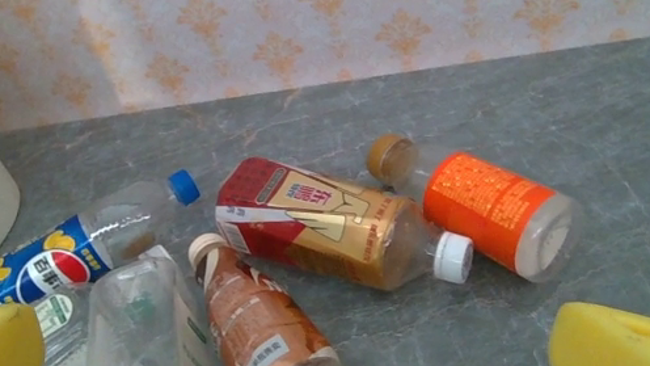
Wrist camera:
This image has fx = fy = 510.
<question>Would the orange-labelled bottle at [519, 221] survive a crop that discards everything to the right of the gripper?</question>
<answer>no</answer>
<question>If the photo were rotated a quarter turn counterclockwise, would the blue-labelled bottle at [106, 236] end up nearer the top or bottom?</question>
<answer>bottom</answer>
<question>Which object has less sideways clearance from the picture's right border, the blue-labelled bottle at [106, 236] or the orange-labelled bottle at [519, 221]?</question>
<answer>the orange-labelled bottle</answer>
